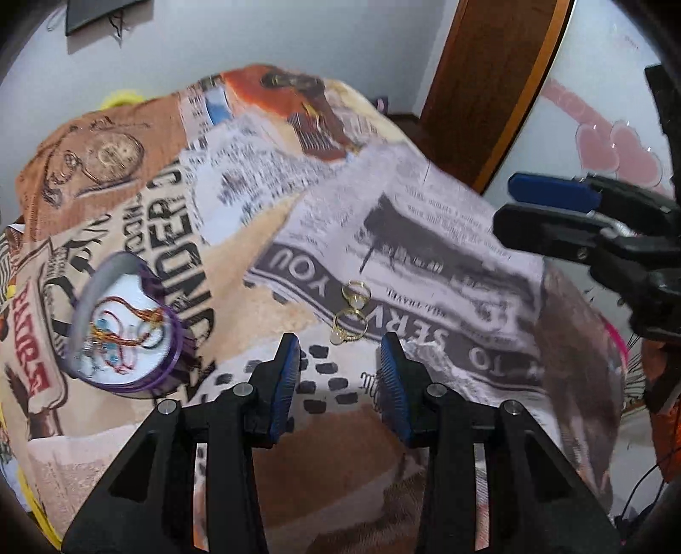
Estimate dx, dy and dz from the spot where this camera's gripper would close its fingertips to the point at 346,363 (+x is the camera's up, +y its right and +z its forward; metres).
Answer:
(-0.012, 0.003, 0.002)

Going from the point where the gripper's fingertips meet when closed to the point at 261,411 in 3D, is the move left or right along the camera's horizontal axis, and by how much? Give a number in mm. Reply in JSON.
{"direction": "left", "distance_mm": 25}

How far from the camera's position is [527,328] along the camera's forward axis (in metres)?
0.150

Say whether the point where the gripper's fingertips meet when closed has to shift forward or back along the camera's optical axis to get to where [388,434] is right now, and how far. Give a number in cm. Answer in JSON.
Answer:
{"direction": "back", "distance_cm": 2.4}

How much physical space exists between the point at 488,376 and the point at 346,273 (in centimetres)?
11.1

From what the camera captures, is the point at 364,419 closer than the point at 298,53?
Yes

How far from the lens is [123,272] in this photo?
0.145 m

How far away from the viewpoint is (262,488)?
0.271ft

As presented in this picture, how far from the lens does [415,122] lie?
1.899m

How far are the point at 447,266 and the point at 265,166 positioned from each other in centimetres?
19.1

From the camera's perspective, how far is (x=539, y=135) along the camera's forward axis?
0.733 meters

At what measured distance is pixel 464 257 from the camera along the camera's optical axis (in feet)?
0.706

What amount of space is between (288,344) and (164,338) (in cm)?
8.6

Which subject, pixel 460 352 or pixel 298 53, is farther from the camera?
pixel 298 53

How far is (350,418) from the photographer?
11.2 cm

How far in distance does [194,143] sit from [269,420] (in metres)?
0.332

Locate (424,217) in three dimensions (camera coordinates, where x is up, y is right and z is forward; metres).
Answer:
(0.057, 0.083, 0.248)

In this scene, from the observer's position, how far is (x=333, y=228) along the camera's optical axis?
18.1cm

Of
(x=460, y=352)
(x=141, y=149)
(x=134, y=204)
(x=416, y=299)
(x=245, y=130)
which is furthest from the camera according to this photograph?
(x=141, y=149)

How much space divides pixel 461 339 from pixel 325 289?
0.089m

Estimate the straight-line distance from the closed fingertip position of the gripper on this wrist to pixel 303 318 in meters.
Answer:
0.025

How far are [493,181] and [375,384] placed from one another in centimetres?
126.6

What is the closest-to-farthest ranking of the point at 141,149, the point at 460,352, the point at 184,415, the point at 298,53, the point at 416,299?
the point at 184,415 < the point at 460,352 < the point at 416,299 < the point at 141,149 < the point at 298,53

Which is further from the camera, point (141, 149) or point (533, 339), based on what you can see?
point (141, 149)

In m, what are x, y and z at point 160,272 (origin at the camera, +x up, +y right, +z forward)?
(0.002, -0.145, 0.174)

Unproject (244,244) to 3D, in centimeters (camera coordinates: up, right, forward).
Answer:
(2.2, -7.3, 18.7)

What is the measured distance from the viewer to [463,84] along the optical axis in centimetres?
135.2
